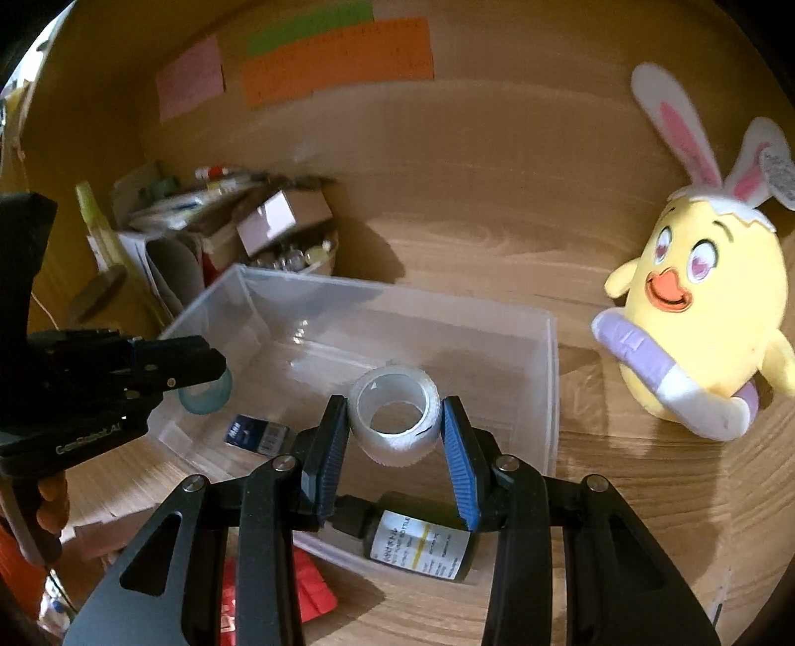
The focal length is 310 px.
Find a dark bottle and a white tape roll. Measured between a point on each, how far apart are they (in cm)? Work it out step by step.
Dark bottle: pixel (407, 532), depth ≈ 11.8 cm
White tape roll: pixel (390, 384), depth ≈ 12.9 cm
Offset across the image ≈ 6.9 cm
Depth offset = 12.9 − 11.8 = 1.1 cm
Total distance = √(offset across the image² + depth offset²) = √(6.9² + 1.1²) = 7.0 cm
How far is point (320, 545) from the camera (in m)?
0.09
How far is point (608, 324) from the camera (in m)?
0.18
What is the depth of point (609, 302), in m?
0.27
